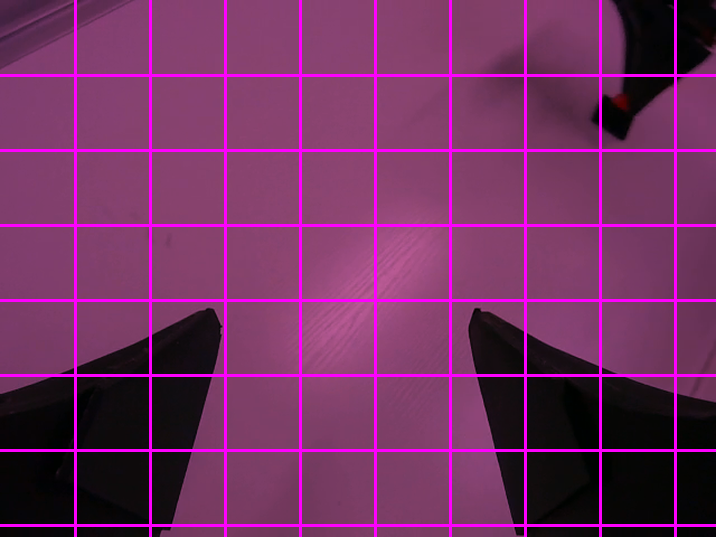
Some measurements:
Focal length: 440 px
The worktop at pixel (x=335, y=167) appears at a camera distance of 17.2 inches.
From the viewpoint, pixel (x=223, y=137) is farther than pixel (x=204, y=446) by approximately 3.5 inches.
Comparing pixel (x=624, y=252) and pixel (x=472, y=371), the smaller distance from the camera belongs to pixel (x=472, y=371).
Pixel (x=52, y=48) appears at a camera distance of 16.4 inches.
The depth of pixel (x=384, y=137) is 18.1 inches.
